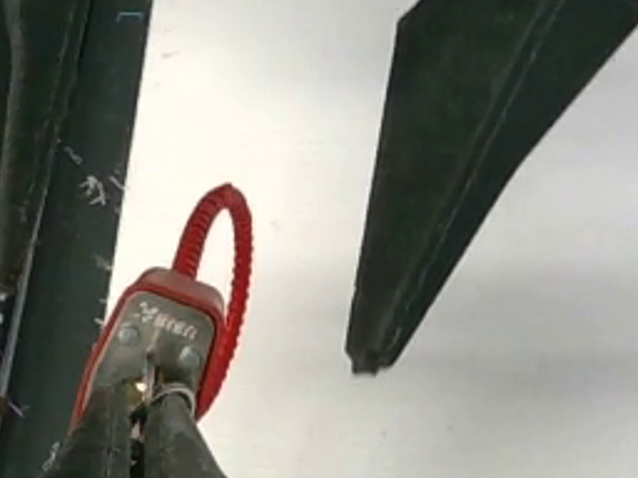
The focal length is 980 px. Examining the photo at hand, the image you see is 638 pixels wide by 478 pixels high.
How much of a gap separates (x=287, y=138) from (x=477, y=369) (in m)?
0.131

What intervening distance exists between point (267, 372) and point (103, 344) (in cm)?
22.7

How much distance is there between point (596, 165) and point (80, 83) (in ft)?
0.764

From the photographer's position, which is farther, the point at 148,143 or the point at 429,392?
the point at 148,143

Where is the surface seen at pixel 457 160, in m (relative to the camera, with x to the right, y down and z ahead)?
(0.022, -0.012, 0.164)

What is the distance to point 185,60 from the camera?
459mm

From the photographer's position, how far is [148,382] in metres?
0.144

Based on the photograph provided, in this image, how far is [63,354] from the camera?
39.2 centimetres

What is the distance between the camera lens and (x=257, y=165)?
16.68 inches

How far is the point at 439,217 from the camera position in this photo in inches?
6.54

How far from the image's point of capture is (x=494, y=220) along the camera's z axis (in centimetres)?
40.4

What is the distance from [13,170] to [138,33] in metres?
0.342

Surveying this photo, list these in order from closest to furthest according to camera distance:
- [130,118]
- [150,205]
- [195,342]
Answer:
[195,342] → [150,205] → [130,118]

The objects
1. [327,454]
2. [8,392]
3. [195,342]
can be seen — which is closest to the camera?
[195,342]

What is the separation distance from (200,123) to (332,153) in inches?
2.40

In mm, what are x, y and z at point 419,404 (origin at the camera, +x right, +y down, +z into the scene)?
(36, 60, 362)

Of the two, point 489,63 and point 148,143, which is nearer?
point 489,63

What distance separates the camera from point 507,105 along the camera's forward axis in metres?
0.159

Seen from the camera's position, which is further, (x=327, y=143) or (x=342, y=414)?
(x=327, y=143)

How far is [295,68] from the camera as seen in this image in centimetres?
45.2

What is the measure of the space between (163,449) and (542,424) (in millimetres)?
265

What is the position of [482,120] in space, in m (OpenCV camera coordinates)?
(0.025, -0.018, 0.161)

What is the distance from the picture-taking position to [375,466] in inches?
13.75
